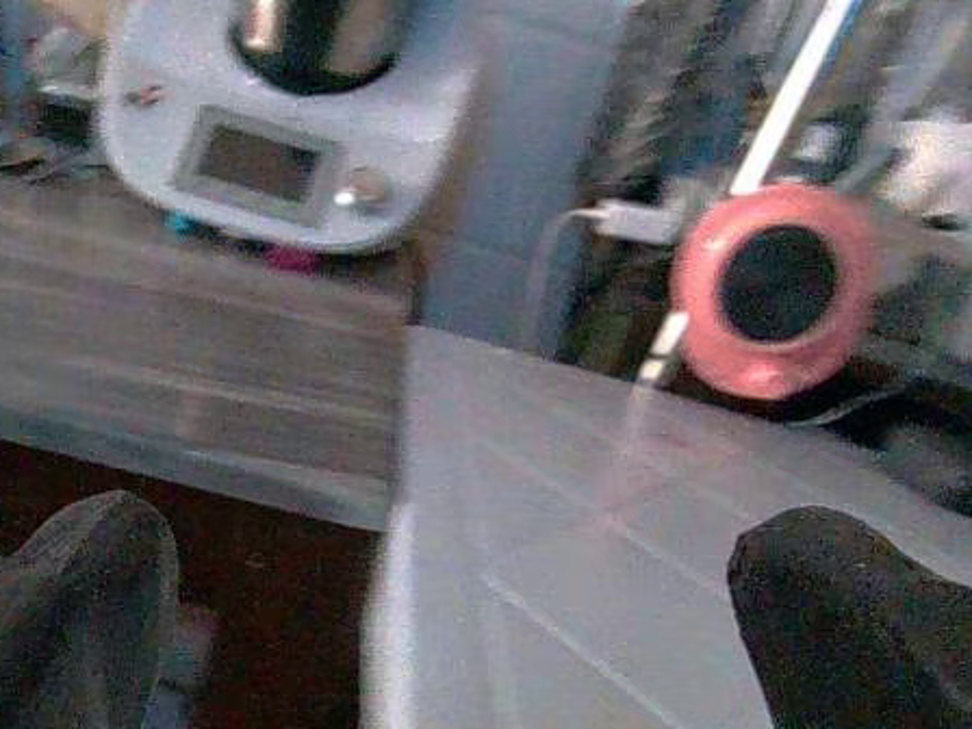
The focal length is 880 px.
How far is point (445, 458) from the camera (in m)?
0.400
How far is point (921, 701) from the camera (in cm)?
6.9
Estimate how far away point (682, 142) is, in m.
0.804
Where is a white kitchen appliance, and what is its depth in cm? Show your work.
Location: (285, 113)
Opposite edges: (94, 119), (465, 119)
Apparent size = 465 - 94 = 371 px
Actual size: about 29.3 cm
Depth = focal length * actual size / apparent size = 880 * 29.3 / 371 = 69.5 cm
